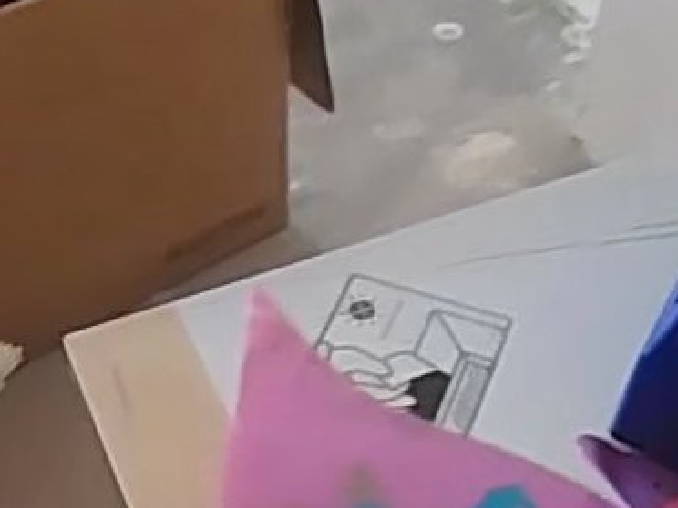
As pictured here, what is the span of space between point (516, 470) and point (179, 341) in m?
0.190

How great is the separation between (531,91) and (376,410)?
954mm

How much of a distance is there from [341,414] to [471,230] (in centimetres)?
13.9

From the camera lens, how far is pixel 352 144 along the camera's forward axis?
143.2cm

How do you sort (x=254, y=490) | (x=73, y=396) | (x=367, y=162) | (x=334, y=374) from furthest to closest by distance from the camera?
1. (x=367, y=162)
2. (x=73, y=396)
3. (x=334, y=374)
4. (x=254, y=490)

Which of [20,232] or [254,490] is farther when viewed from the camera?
[20,232]

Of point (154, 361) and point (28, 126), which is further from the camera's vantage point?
point (28, 126)

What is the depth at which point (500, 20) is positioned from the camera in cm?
155.5

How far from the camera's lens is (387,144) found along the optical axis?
1439 mm

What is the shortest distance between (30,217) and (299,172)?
1.622ft

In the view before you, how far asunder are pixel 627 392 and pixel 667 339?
4.0 cm

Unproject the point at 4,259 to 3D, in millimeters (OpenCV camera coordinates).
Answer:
(-263, 3, 967)

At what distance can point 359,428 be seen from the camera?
0.615 metres

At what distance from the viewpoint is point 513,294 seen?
671 mm

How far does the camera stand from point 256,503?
0.575 m

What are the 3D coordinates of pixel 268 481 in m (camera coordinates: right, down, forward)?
(-0.033, 0.108, 0.584)

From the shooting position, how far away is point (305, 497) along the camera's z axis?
1.897ft

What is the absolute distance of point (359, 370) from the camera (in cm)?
64.6

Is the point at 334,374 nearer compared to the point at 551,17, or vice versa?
the point at 334,374

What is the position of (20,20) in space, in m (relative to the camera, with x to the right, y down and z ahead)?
(-0.238, -0.175, 0.933)

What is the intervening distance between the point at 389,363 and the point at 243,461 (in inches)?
3.95

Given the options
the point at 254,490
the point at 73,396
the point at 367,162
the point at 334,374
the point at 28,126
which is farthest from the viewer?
the point at 367,162

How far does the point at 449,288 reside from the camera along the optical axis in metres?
0.678
